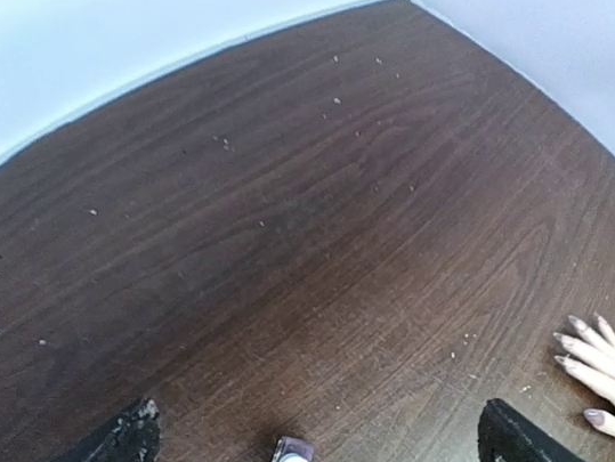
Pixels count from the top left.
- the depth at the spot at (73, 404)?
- 9.0 inches
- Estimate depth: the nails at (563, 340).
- 10.9 inches
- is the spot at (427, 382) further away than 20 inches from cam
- no
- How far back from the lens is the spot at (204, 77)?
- 16.4 inches
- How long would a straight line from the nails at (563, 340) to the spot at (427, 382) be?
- 5.3 inches
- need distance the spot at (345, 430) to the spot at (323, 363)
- 2.1 inches
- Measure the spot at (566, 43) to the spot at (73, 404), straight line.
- 29.9 inches
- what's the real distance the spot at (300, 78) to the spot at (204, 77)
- 4.5 inches
